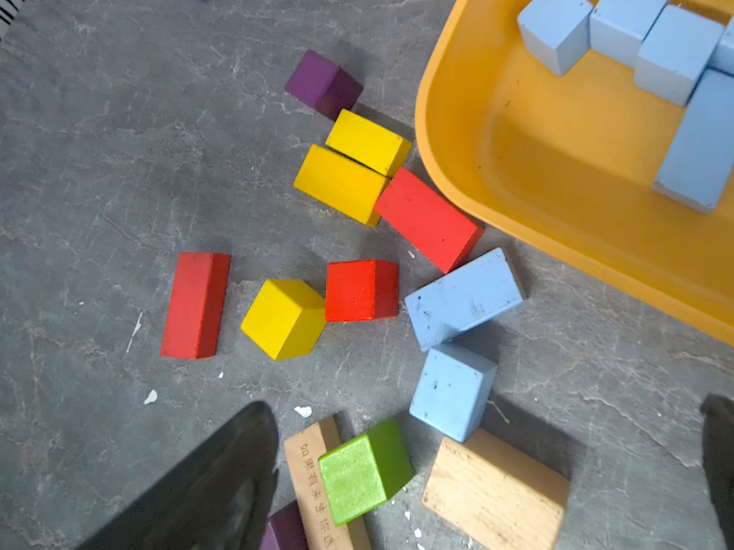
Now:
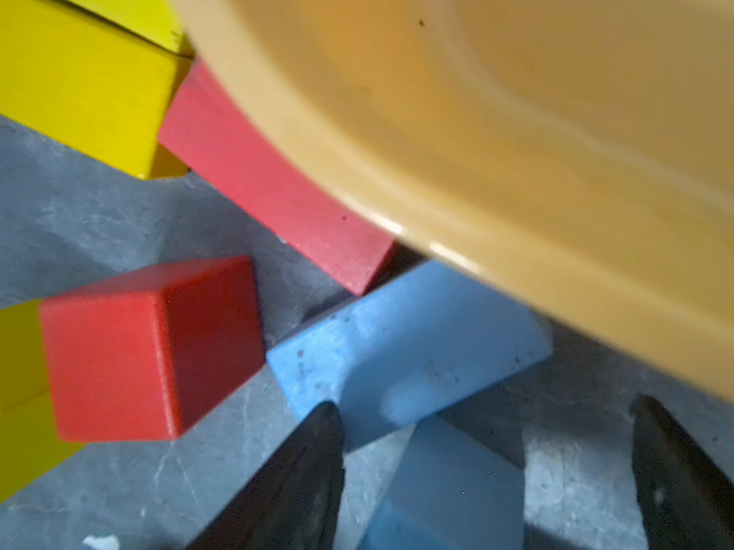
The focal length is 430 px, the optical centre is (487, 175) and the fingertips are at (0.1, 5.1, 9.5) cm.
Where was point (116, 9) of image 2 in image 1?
[366, 159]
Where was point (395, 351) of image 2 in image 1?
[458, 298]
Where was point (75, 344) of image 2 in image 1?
[341, 279]
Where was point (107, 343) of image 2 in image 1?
[352, 280]
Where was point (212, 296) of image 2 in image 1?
[387, 273]
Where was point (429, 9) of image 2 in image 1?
[482, 162]
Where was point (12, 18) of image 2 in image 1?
[326, 161]
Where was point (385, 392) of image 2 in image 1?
[452, 316]
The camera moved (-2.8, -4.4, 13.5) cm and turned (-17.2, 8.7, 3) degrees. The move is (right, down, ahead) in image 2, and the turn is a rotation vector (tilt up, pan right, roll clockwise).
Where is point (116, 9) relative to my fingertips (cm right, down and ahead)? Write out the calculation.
In image 1: (366, 159)
Lens distortion: small
With the camera's turn undone = (366, 159) rotated by (17.2, -8.7, -3) degrees = (277, 28)
Disparity in x = 277 - 116 = 161 px
Pixels from centre = 277 - 487 = -210 px
Depth = (focal length * move right - pixels from centre * move ahead) / disparity = (430 * (-2.8) - (-210) * 13.5) / 161 = (-1204 - (-2835)) / 161 = 1631 / 161 = 10.1 cm
Right of the camera ~ -8.7 cm
Down from the camera ~ -3.7 cm
Offset = (right, down, depth) - fingertips = (-8.7, -3.7, 10.1) - (0.1, 5.1, 9.5) = (-8.8, -8.8, 0.6) cm
Between the fingers? no
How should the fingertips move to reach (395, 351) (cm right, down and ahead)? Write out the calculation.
In image 1: (458, 298)
Lens distortion: small
With the camera's turn undone = (458, 298) rotated by (17.2, -8.7, -3) degrees = (396, 170)
Disparity in y = 170 - 351 = -181 px
Pixels from centre = 170 - 175 = -5 px
Depth = (focal length * move down - pixels from centre * move ahead) / disparity = (430 * (-4.4) - (-5) * 13.5) / (-181) = (-1892 - (-67.5)) / (-181) = -1824.5 / (-181) = 10.1 cm
Right of the camera ~ -2.2 cm
Down from the camera ~ 3.9 cm
Offset = (right, down, depth) - fingertips = (-2.2, 3.9, 10.1) - (0.1, 5.1, 9.5) = (-2.3, -1.2, 0.6) cm
Between the fingers? maybe
